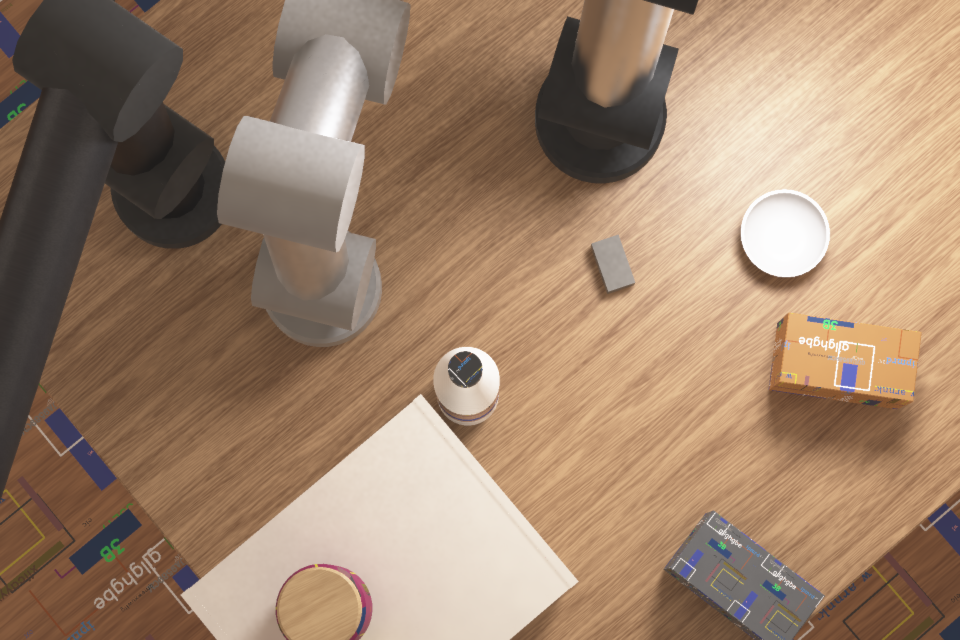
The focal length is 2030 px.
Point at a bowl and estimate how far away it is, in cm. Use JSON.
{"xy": [785, 233], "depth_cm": 198.3}
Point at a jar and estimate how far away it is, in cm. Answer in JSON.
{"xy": [323, 604], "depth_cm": 158.5}
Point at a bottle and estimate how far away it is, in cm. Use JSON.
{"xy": [467, 385], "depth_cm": 173.6}
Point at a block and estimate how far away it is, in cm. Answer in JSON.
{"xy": [612, 264], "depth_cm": 196.6}
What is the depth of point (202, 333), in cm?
197.6
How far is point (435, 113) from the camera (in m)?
2.005
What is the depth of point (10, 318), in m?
1.548
